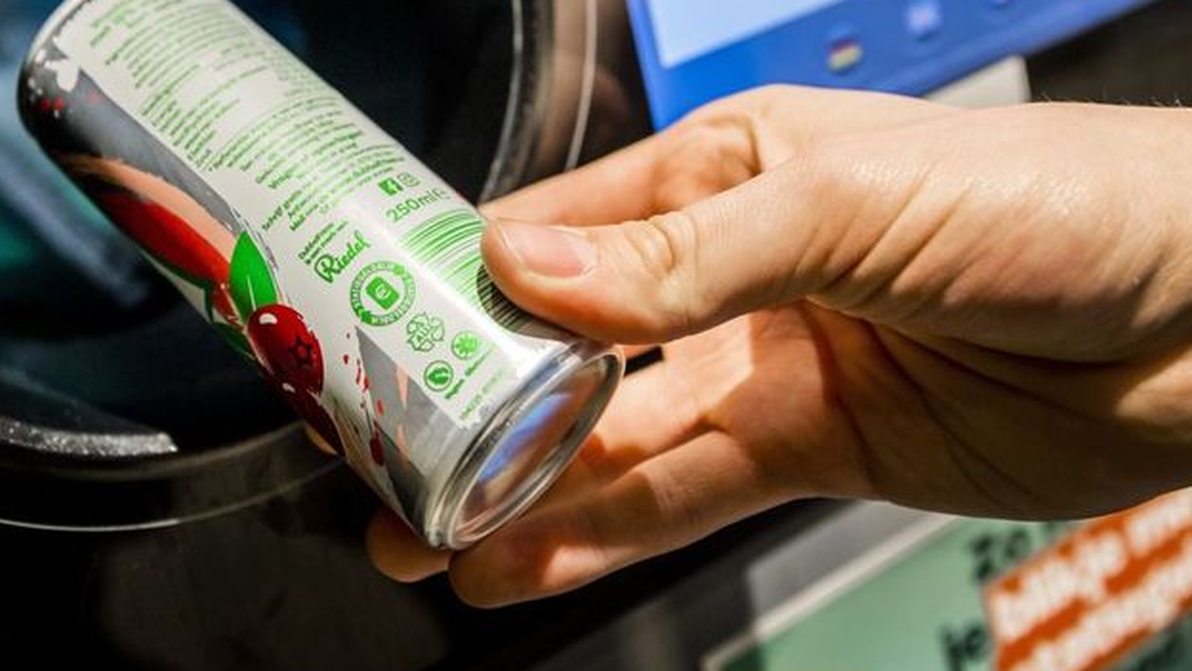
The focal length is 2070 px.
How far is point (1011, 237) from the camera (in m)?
0.41
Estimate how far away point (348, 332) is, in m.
0.38
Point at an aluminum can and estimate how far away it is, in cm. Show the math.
Pixel: (311, 246)
Edge pixels: (67, 2), (546, 485)
Apparent span = √((546 - 67)² + (485 - 2)²) = 680 px
Actual span ≈ 12.7 cm
Distance from the camera = focal length · actual span / apparent span = 2070 · 12.7 / 680 = 38.7 cm
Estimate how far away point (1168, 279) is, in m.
0.43
